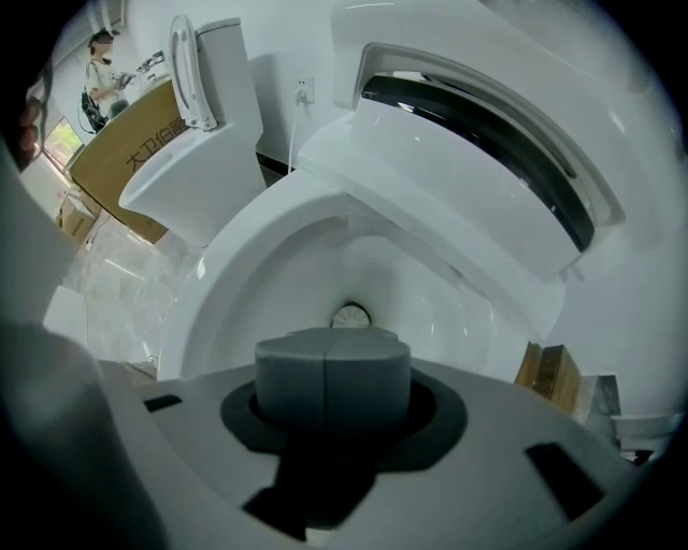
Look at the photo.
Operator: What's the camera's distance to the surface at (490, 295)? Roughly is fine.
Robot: Close to 14 cm.
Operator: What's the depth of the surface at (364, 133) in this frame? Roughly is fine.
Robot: Roughly 15 cm.
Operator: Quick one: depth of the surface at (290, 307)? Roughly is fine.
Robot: Depth: 28 cm.
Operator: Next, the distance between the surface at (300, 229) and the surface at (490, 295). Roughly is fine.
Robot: It comes to 26 cm.
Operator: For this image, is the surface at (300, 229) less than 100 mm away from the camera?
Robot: No
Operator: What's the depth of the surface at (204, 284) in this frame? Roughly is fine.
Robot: Close to 14 cm.
